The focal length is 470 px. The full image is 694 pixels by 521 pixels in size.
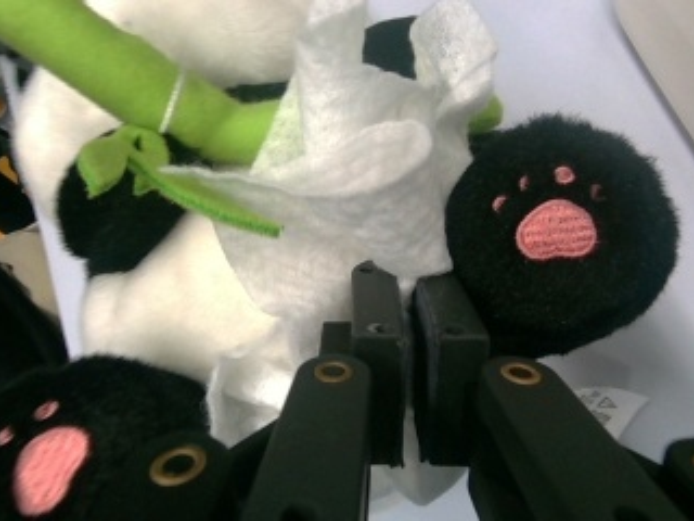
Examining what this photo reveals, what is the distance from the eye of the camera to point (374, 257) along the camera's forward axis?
0.102 meters

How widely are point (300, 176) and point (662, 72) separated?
0.178 meters

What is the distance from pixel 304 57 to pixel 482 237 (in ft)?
0.175

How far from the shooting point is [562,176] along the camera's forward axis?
0.099m

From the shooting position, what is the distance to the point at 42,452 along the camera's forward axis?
0.326 ft

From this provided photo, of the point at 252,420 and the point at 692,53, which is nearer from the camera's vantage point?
the point at 252,420

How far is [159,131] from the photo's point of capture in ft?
0.437

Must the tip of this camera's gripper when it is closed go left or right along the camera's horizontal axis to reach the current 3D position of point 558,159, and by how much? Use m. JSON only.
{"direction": "right", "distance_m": 0.035}

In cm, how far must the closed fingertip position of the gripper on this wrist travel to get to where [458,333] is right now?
3.7

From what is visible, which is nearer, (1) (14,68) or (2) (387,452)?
(2) (387,452)

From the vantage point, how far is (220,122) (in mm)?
135

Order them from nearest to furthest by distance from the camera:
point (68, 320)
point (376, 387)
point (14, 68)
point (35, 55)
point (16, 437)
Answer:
point (376, 387), point (16, 437), point (35, 55), point (68, 320), point (14, 68)

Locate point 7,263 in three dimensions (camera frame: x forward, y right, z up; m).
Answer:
(0.376, -0.272, -0.003)

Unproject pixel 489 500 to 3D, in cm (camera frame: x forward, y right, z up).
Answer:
(6.9, 2.1, -3.5)

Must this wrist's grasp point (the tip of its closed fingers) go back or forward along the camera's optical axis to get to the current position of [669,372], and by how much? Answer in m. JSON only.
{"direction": "forward", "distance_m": 0.061}

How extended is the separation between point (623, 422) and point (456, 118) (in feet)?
0.456

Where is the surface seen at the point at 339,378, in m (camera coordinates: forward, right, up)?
(0.069, -0.001, -0.017)

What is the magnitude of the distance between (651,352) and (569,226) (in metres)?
0.113

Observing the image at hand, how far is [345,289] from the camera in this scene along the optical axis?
0.105 m

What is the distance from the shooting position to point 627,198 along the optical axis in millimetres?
94

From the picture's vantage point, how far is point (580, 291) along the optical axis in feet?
0.320

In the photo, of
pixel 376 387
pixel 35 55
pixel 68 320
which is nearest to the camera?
pixel 376 387

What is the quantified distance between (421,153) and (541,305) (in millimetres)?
42

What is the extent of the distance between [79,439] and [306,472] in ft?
0.244

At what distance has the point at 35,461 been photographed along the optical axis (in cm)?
9.9

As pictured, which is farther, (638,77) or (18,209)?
(18,209)

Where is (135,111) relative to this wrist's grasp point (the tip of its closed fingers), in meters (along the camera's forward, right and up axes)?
(0.019, -0.068, 0.050)
